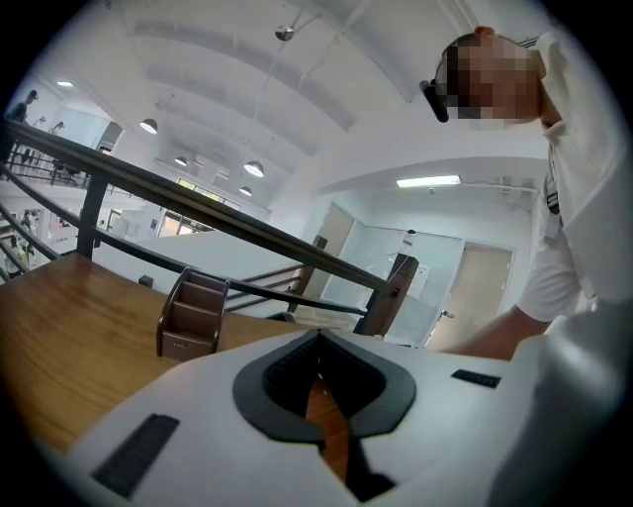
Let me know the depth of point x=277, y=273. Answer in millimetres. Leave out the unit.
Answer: 2095
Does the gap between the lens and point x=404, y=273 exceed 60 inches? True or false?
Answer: False.
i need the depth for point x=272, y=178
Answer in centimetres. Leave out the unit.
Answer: 561.5
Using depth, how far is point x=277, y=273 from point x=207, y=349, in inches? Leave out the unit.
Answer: 76.4
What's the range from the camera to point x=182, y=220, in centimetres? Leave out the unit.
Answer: 539.7
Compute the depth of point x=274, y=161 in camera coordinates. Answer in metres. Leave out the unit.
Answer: 4.651
